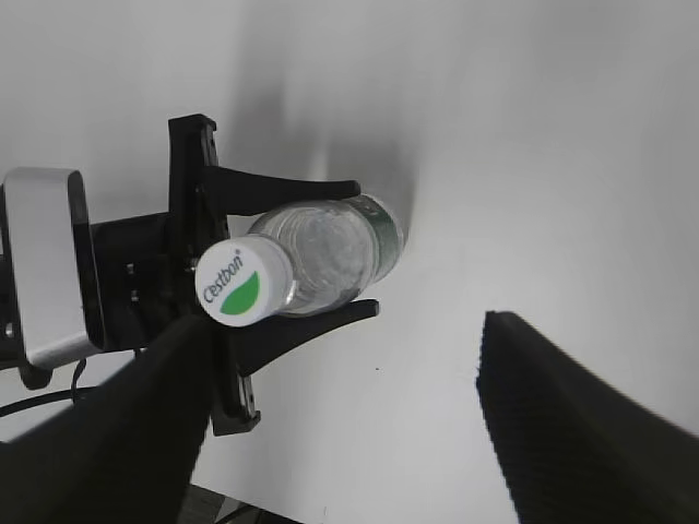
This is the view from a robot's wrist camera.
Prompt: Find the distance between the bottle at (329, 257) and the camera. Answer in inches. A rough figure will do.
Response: 10 in

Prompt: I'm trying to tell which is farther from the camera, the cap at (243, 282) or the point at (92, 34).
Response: the point at (92, 34)

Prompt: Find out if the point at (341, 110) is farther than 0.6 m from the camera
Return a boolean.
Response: false

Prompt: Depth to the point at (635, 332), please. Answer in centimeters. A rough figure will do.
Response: 32 cm

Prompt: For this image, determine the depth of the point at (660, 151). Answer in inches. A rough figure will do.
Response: 12 in

